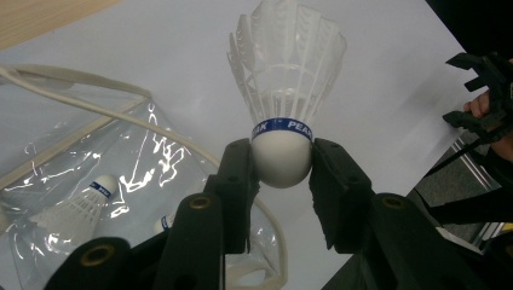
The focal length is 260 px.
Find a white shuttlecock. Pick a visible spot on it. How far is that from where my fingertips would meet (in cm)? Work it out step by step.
Where the fingertips would meet: at (279, 162), depth ≈ 11.4 cm
White shuttlecock: at (68, 220), depth ≈ 27.2 cm
Ahead = object depth − fingertip depth = 27.2 − 11.4 = 15.8 cm
Right of the fingertips ≈ -20.7 cm
Down from the fingertips ≈ 7.1 cm
Total distance = √(ahead² + right² + down²) = √(15.8² + (-20.7)² + 7.1²) = 27.0 cm
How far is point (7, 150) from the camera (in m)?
0.306
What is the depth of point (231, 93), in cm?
38.9
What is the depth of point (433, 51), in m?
0.509
